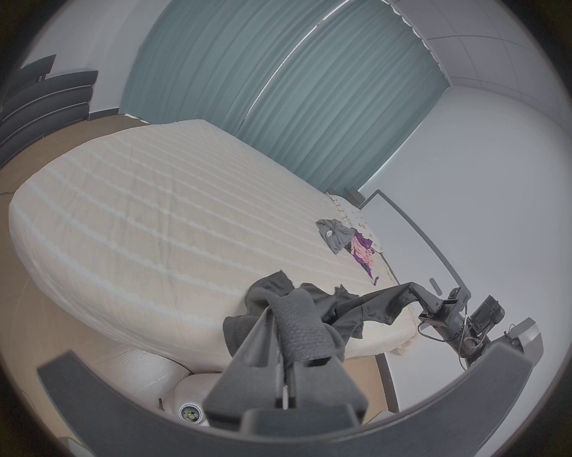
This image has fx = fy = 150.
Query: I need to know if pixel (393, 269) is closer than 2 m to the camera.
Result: yes
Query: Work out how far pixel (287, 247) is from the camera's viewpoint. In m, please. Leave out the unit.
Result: 0.56
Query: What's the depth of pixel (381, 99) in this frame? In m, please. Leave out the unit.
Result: 1.25
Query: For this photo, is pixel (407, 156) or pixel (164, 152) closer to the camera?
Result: pixel (164, 152)
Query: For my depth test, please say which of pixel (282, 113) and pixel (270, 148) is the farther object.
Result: pixel (270, 148)
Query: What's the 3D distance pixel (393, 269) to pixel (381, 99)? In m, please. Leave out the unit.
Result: 1.83
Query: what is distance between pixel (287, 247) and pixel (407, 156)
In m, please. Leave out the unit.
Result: 1.95
